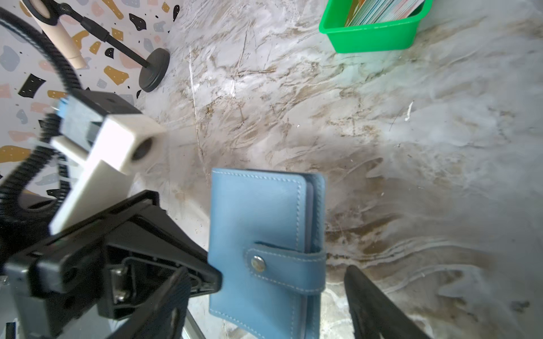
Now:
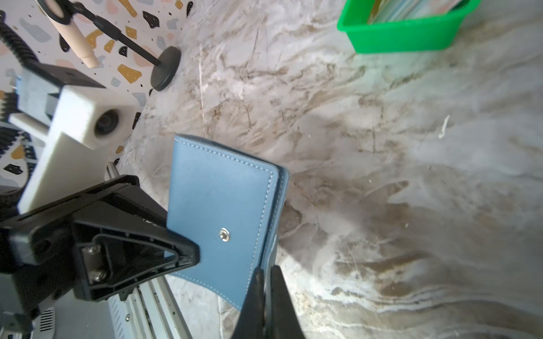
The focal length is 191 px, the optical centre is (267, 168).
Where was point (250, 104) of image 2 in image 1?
[242, 101]
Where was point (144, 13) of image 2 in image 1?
[131, 15]
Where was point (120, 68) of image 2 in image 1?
[107, 70]
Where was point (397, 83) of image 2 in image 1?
[371, 77]
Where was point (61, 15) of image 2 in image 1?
[48, 16]
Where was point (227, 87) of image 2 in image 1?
[219, 85]
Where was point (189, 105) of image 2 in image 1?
[181, 104]
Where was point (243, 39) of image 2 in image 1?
[232, 41]
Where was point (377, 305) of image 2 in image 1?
[361, 263]
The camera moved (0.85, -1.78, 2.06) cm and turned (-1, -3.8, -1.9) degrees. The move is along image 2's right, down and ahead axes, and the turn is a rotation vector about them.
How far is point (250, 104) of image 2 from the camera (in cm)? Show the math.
Same point in image 1: (242, 101)
Lens distortion: small
Without the rotation = (242, 101) rotated by (1, 3.8, 1.9) degrees = (257, 97)
Shift in x = 257 - 250 = 7 px, too small to triangulate
Depth ≈ 27.9 cm
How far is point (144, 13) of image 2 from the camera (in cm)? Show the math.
Same point in image 1: (131, 15)
Lens distortion: small, but non-square pixels can throw off triangulation
Depth ≈ 51.5 cm
